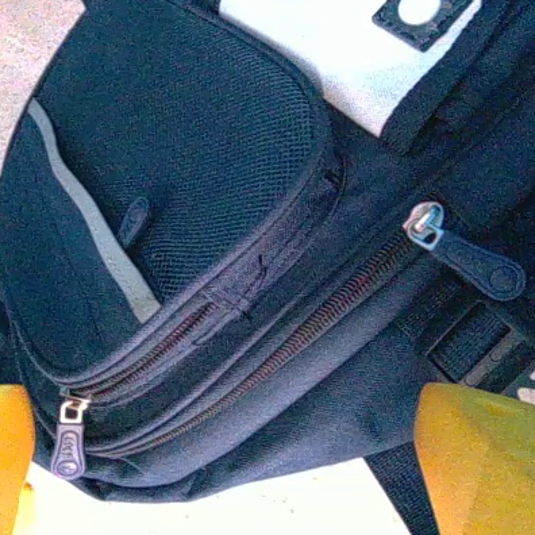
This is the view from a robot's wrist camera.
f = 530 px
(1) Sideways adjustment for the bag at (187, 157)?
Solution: Left by 0.014 m.
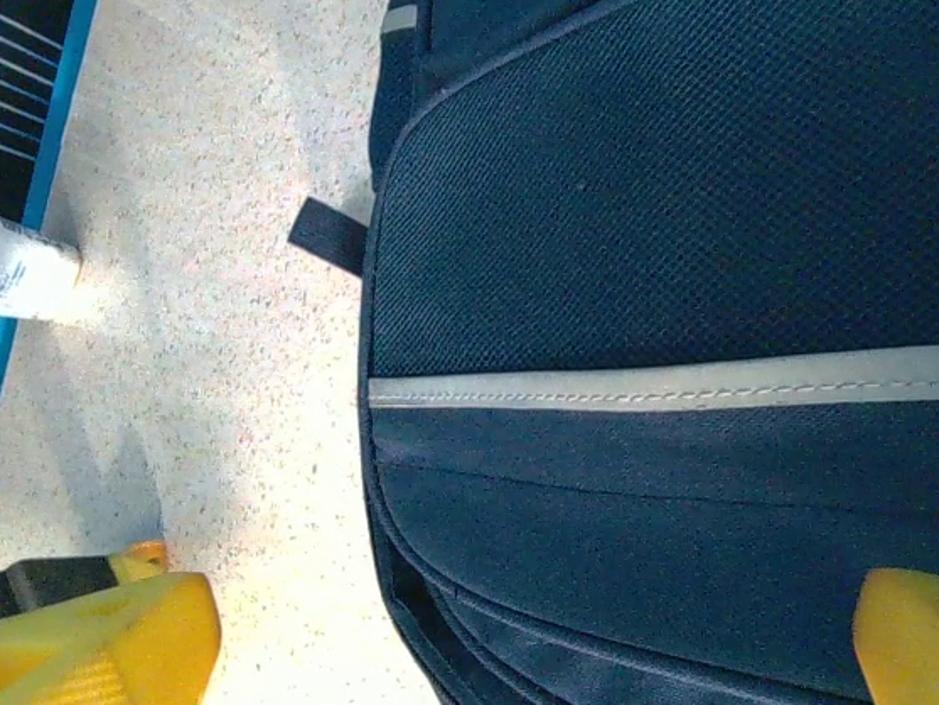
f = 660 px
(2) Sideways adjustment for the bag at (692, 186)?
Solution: Right by 0.035 m.
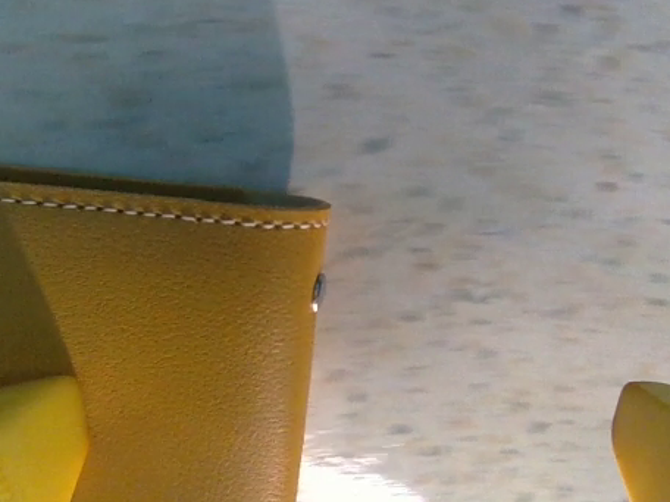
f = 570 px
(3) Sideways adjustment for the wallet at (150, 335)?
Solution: Left by 0.032 m.
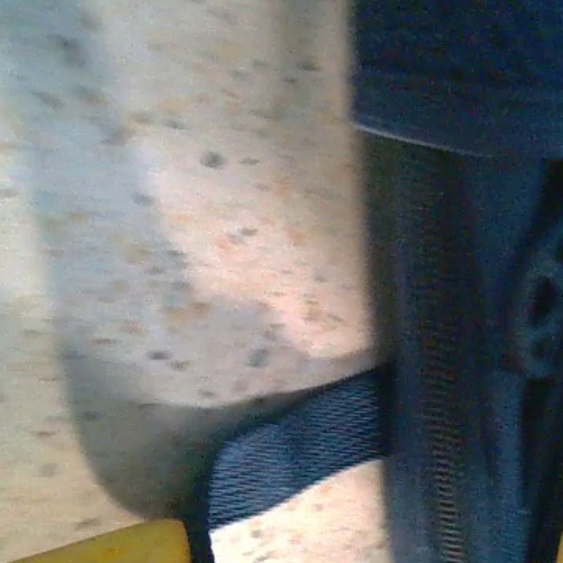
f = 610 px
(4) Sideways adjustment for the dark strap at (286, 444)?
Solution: Left by 0.018 m.
